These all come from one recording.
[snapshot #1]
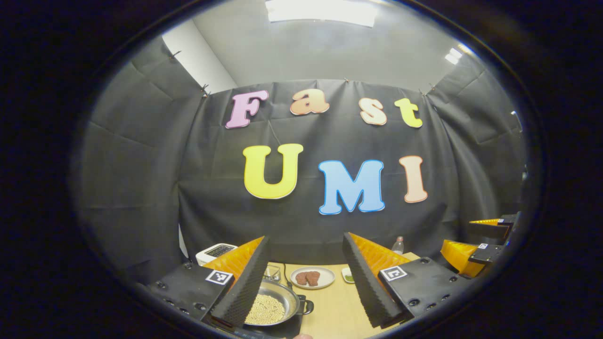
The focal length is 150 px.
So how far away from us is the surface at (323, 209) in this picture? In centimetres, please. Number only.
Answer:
68.8
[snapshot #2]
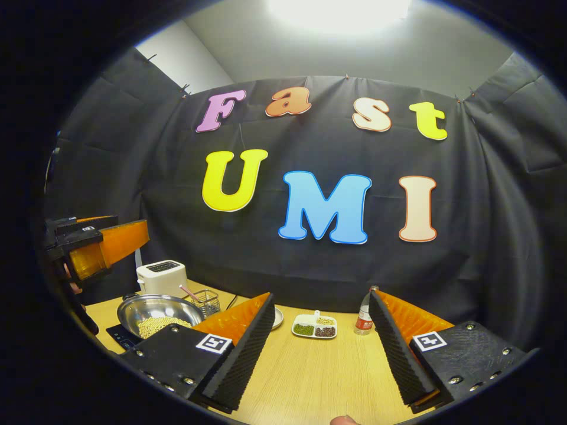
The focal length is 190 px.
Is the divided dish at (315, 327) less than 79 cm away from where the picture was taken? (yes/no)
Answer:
yes
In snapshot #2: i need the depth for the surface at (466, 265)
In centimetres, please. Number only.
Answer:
48.8
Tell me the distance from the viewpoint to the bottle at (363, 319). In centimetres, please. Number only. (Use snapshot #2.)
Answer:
49.2
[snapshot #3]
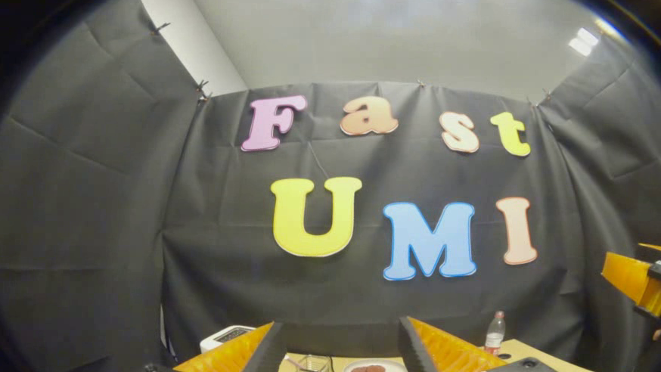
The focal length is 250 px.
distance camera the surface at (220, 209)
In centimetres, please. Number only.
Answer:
98.1
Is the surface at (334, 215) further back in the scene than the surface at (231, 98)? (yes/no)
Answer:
no
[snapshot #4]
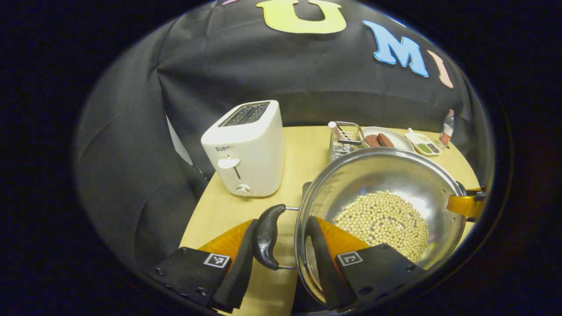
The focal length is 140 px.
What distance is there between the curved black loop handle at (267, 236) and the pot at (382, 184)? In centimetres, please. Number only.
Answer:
22.0
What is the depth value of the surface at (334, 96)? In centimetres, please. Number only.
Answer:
38.3
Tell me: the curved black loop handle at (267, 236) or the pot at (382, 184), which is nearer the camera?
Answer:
curved black loop handle
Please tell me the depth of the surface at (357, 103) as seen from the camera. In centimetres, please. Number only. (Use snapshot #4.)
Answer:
37.3
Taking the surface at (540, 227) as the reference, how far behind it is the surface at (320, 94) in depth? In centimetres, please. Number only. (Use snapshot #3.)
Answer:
38.9
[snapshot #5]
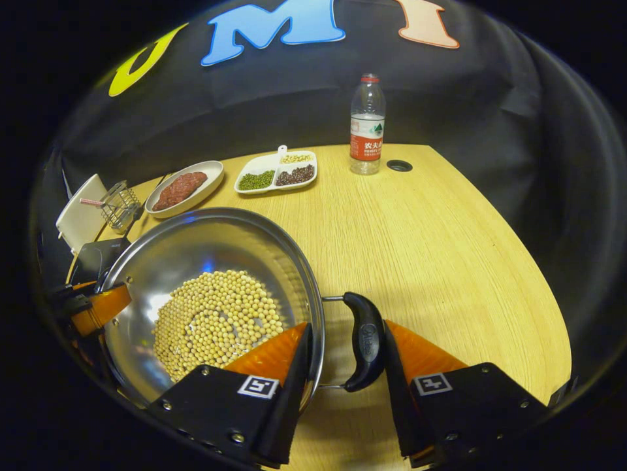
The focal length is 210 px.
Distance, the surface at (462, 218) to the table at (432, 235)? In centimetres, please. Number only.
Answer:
7.8
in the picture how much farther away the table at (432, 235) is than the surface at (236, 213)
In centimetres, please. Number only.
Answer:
4.5
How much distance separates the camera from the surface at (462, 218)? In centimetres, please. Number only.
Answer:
26.5
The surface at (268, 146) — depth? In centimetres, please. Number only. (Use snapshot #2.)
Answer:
83.1
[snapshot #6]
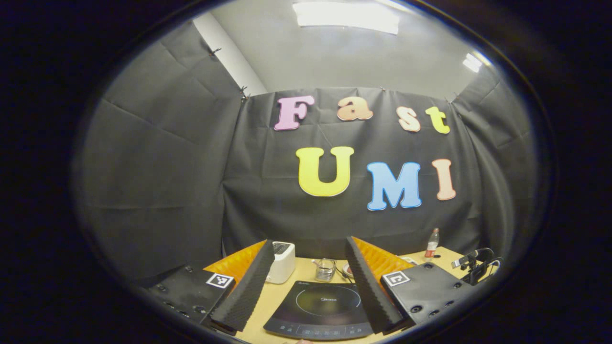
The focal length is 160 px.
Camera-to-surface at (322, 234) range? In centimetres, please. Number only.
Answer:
86.0
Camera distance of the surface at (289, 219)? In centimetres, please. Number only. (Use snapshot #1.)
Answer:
70.0
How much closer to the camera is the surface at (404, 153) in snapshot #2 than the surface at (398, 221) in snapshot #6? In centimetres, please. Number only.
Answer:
12.3
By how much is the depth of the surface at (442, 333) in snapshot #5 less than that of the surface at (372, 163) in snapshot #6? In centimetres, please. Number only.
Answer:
74.3
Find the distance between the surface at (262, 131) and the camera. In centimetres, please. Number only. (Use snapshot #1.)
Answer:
81.4
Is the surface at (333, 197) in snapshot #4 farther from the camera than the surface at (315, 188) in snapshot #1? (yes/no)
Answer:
no
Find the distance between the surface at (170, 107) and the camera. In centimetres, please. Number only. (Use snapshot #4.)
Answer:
47.5
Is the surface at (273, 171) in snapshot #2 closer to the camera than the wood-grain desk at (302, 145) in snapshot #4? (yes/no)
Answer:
no
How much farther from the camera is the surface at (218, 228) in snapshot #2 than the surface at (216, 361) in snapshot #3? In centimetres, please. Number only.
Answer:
75.9
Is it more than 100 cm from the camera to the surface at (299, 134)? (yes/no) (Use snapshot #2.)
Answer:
no
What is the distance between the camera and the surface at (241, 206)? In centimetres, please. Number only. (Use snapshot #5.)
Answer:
34.9
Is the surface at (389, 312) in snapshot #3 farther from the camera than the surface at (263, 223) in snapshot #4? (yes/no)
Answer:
yes
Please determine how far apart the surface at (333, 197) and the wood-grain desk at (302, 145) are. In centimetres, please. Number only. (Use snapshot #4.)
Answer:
23.4
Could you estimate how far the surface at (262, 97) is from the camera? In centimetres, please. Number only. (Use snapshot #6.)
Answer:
119.5
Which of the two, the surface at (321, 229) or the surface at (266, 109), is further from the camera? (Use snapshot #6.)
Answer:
surface at (266, 109)
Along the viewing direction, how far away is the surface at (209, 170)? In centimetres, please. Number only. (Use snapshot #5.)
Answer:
45.5
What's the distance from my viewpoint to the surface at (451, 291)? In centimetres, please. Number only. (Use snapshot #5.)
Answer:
18.7
